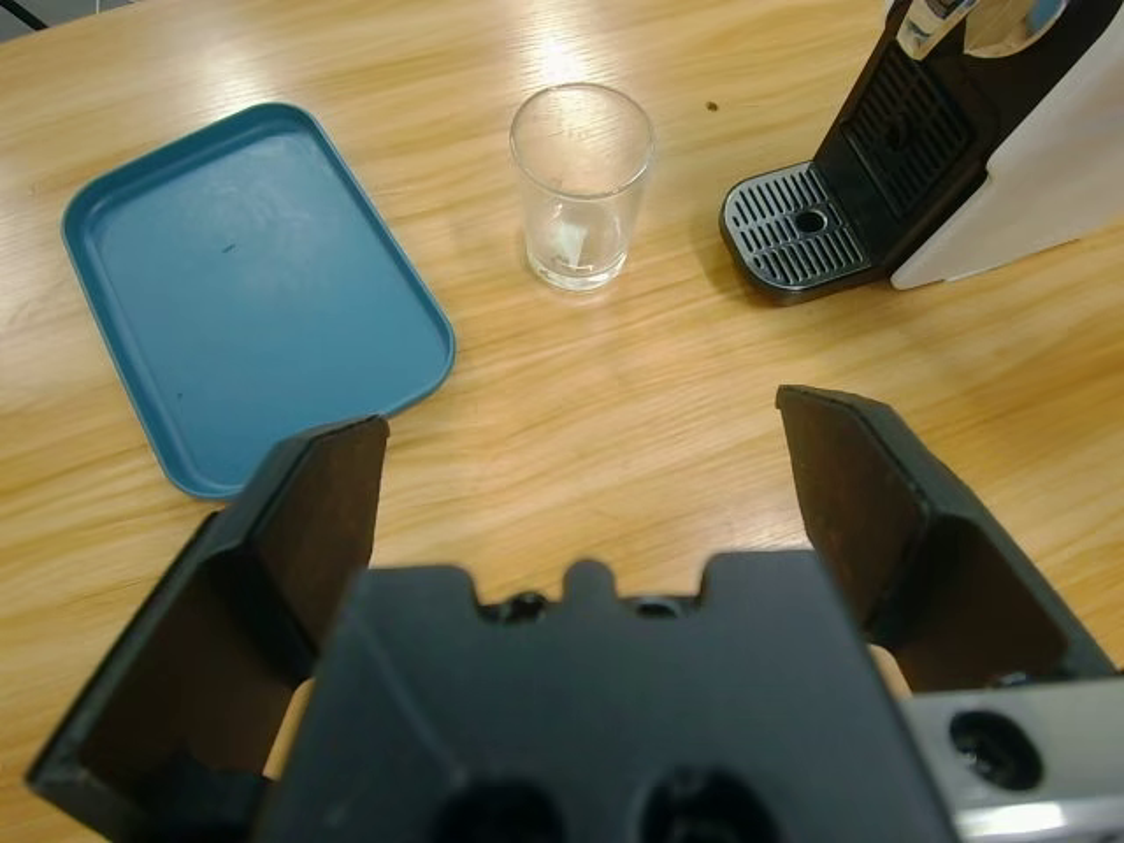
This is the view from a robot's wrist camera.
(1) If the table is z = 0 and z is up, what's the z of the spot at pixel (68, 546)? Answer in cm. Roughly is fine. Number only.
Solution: 0
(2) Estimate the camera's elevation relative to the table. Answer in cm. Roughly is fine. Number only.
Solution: 29
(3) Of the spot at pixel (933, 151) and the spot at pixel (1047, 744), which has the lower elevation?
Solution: spot at pixel (933, 151)
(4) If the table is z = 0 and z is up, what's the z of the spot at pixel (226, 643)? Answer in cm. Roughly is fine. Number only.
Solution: 21
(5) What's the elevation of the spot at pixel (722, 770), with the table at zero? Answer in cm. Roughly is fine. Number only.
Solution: 24
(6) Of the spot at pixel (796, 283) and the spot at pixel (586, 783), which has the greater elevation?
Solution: spot at pixel (586, 783)
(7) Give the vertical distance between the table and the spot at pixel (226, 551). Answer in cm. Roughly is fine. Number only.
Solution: 21
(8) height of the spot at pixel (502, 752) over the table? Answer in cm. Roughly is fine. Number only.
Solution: 24
